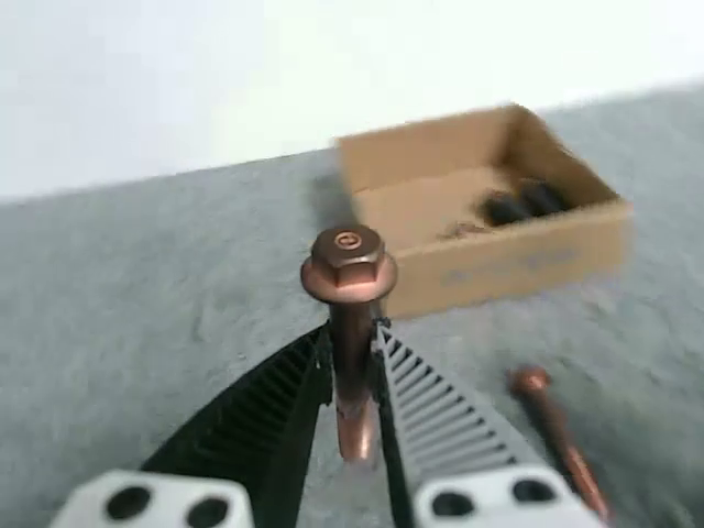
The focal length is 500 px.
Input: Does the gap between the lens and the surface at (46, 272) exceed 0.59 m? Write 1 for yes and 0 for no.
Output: 0
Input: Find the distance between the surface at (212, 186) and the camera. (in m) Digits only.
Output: 0.468
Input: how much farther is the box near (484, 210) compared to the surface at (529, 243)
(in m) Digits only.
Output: 0.110
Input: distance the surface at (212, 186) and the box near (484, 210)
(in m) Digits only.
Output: 0.249
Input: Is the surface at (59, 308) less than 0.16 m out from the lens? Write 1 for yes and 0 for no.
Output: 0
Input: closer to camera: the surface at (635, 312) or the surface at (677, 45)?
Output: surface at (635, 312)
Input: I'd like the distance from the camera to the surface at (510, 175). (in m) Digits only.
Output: 0.409
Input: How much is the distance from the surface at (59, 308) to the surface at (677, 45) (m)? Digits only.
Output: 0.572
